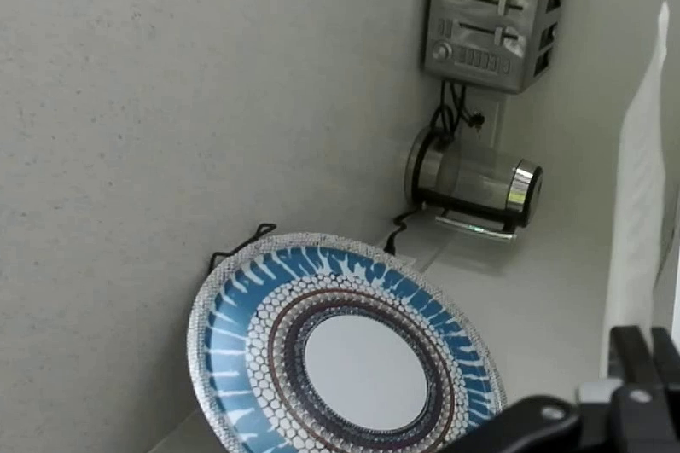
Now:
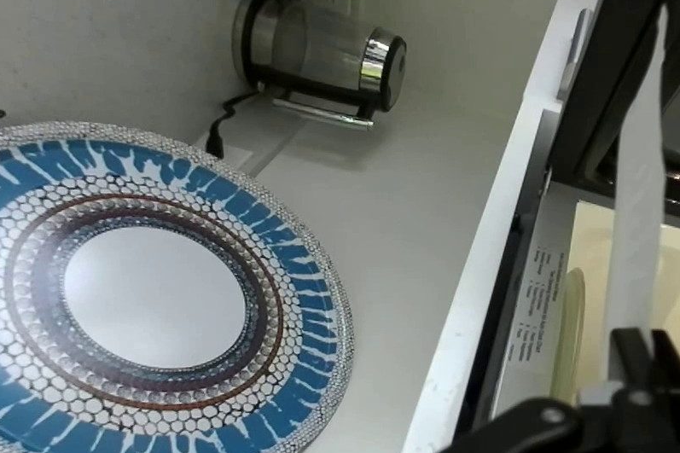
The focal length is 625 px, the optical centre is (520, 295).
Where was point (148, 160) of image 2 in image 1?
[356, 263]
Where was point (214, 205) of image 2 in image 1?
[402, 300]
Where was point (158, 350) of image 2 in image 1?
[367, 414]
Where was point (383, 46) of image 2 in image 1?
[527, 174]
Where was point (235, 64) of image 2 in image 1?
[406, 188]
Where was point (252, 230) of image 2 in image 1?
[429, 322]
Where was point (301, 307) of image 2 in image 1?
[467, 388]
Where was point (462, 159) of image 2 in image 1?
[587, 269]
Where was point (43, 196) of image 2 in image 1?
[291, 288]
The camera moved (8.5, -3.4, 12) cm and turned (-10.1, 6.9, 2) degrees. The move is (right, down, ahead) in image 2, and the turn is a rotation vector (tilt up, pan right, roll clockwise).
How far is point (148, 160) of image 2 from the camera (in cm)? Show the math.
In image 1: (356, 263)
Lens distortion: small
With the camera's turn undone = (356, 263) rotated by (10.1, -6.9, -2) degrees = (264, 154)
Shift in x = 264 − 148 = 116 px
Pixels from centre = 264 − 520 = -256 px
Depth = (focal length × move right − pixels from centre × move ahead) ÷ shift = (625 × 8.5 − (-256) × 12) ÷ 116 = (5312.5 − (-3072)) ÷ 116 = 8384.5 ÷ 116 = 72.3 cm
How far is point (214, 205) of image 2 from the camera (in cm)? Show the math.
In image 1: (402, 300)
Lens distortion: small
With the camera's turn undone = (402, 300) rotated by (10.1, -6.9, -2) degrees = (318, 193)
Shift in x = 318 − 214 = 104 px
Pixels from centre = 318 − 520 = -202 px
Depth = (focal length × move right − pixels from centre × move ahead) ÷ shift = (625 × 8.5 − (-202) × 12) ÷ 104 = (5312.5 − (-2424)) ÷ 104 = 7736.5 ÷ 104 = 74.4 cm
